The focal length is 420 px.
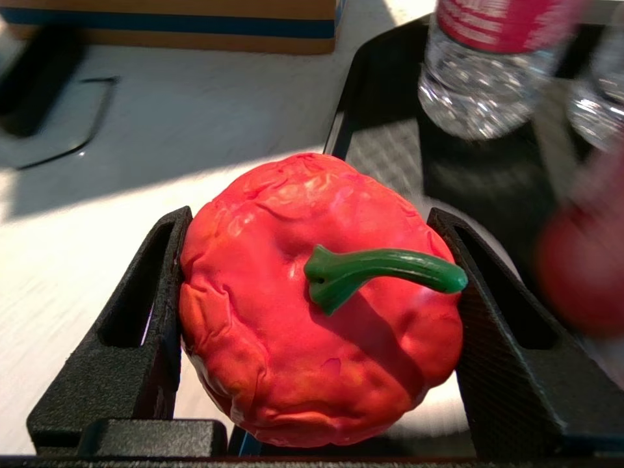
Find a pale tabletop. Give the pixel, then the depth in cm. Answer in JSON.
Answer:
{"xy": [23, 260], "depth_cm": 24.2}

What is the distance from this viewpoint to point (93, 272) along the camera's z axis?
0.778 ft

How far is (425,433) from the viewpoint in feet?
0.604

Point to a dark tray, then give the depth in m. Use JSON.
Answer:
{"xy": [380, 143], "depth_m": 0.269}

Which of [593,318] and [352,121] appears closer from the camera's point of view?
[593,318]

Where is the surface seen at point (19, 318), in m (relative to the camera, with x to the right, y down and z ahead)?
(-0.166, 0.048, 0.224)

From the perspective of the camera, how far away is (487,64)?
0.217m

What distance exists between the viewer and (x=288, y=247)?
91 mm

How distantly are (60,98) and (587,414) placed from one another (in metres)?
0.367

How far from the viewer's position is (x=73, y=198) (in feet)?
0.867

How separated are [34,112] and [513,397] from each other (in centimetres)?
34.1

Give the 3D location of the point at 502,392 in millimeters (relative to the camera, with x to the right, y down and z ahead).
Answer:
(35, 29, 80)

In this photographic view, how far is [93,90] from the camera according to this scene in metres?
0.313

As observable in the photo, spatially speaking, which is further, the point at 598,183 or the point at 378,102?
the point at 378,102

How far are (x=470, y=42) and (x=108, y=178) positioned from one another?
0.228 meters

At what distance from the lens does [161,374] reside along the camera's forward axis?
7.6cm

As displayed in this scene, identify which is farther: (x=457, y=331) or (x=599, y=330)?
(x=599, y=330)

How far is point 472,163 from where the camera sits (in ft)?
0.860

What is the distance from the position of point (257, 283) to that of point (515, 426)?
5.4 cm
